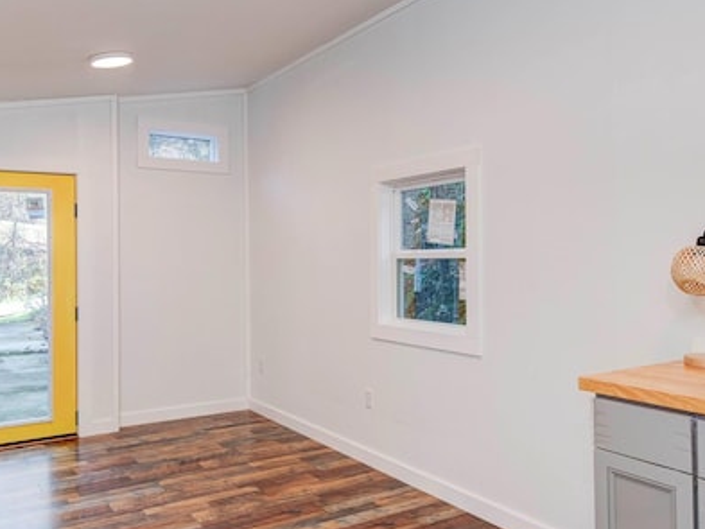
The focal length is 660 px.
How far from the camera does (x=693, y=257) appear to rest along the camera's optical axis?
212 centimetres

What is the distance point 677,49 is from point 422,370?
199 centimetres

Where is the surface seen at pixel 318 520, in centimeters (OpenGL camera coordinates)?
(-17, -125, -323)

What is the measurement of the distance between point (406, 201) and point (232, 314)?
217cm

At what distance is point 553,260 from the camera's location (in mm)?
2839

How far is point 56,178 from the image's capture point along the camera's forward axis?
4.69 meters

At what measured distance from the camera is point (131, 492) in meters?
3.62

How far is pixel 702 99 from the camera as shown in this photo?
90.6 inches

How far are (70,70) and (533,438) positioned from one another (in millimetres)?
3304

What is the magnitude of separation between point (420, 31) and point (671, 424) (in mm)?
2513

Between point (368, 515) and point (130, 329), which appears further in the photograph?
point (130, 329)

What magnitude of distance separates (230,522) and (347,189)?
210 cm

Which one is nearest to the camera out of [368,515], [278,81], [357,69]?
[368,515]

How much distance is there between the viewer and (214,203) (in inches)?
211

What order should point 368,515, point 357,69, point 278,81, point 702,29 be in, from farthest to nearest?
point 278,81 → point 357,69 → point 368,515 → point 702,29

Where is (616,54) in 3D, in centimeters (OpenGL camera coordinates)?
(103, 82, -259)

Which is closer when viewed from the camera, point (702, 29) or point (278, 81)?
point (702, 29)

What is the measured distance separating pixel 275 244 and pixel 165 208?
0.91 metres

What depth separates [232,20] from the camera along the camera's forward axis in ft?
11.5

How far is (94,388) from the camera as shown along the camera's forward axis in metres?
4.80

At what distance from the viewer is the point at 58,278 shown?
15.3ft

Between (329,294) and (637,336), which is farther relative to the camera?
(329,294)

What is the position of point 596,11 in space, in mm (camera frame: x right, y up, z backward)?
(979, 1017, -2668)
